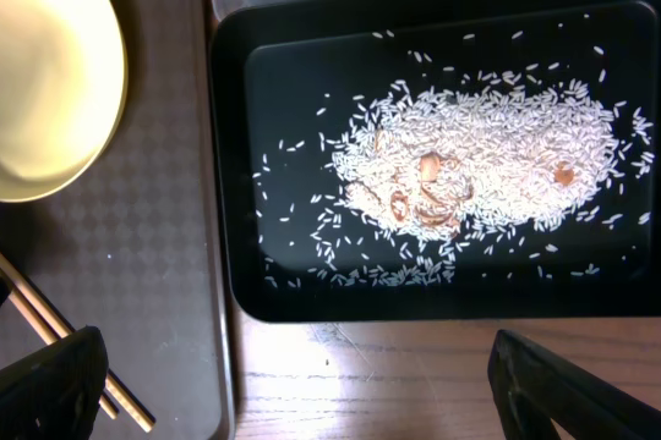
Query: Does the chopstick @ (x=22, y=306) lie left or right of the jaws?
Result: Left
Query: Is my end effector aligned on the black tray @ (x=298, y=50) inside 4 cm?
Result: No
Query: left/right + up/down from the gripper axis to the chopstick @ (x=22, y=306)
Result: Left 0.217 m, down 0.124 m
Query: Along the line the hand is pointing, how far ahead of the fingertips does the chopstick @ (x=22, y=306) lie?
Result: Approx. 0.184 m
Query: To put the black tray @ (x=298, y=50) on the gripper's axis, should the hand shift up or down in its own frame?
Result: Up
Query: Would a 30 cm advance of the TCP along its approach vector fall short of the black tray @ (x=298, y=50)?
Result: No
